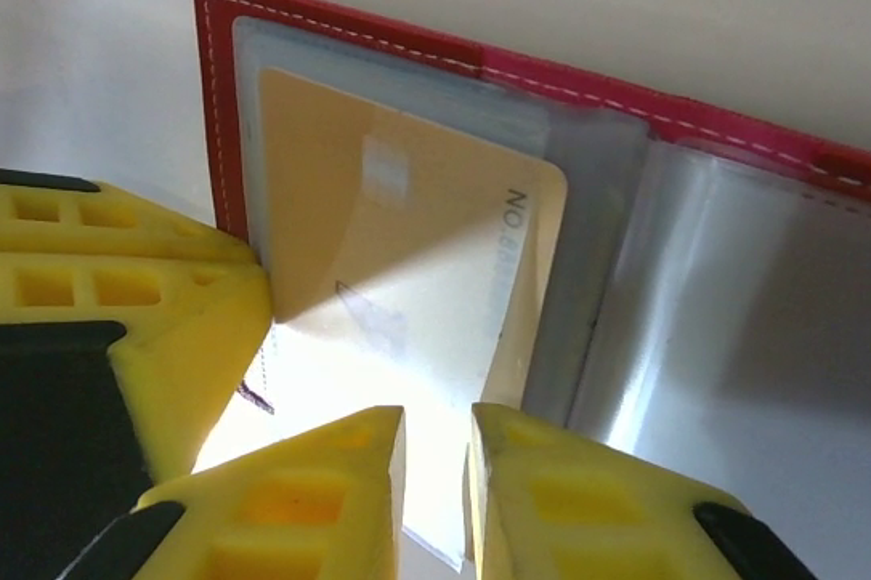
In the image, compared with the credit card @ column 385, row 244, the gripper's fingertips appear lower.
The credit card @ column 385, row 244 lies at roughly 10 centimetres from the camera.
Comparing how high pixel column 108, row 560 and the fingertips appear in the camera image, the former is lower.
